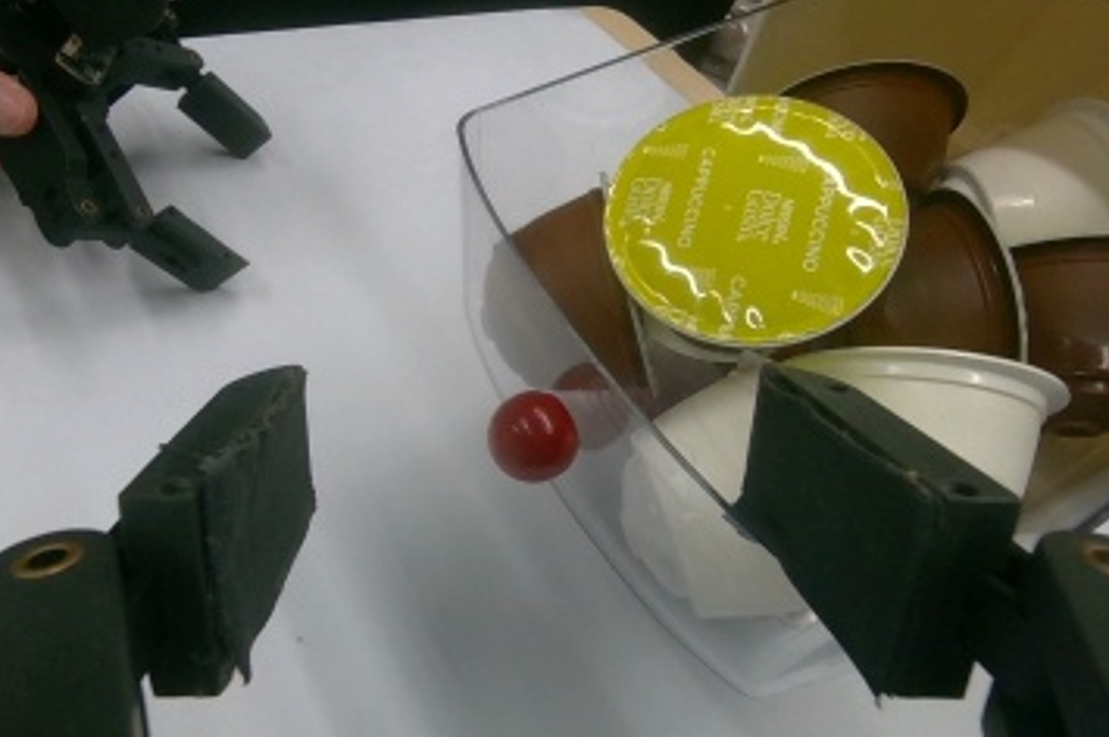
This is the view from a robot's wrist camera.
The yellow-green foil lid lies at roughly 12.6 cm from the camera.
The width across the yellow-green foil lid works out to 5.2 cm.
